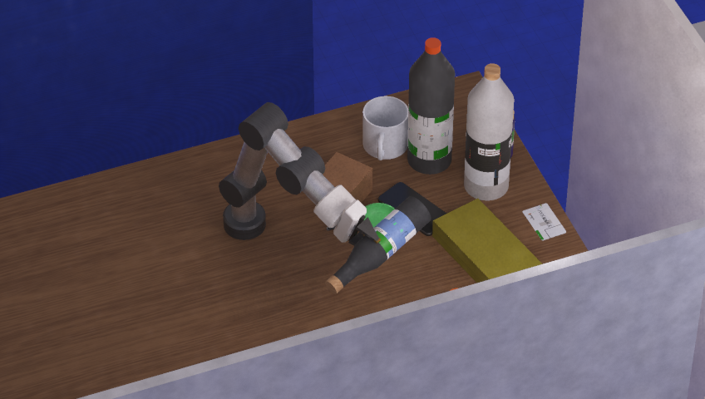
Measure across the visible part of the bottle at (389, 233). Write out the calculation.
True span ≈ 23.8 cm
Endpoints: (329, 288), (423, 204)
Span in the image = √((423 − 329)² + (288 − 204)²) = 126 px
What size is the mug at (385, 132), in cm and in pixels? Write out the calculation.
True span ≈ 12.5 cm
Endpoints: (385, 96), (385, 159)
Span in the image = 159 − 96 = 63 px
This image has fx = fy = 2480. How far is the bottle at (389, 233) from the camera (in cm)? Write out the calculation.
Depth = focal length × true span / span in the image = 2480 × 23.8 / 126 = 468.4 cm
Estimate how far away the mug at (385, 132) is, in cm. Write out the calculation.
Depth = focal length × true span / span in the image = 2480 × 12.5 / 63 = 492.1 cm
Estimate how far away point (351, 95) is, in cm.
637.1
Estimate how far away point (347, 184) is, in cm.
478.3
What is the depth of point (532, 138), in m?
6.26
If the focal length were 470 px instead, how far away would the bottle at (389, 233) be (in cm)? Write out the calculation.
Depth = focal length × true span / span in the image = 470 × 23.8 / 126 = 88.8 cm
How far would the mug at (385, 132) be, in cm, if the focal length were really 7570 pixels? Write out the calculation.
Depth = focal length × true span / span in the image = 7570 × 12.5 / 63 = 1502.0 cm
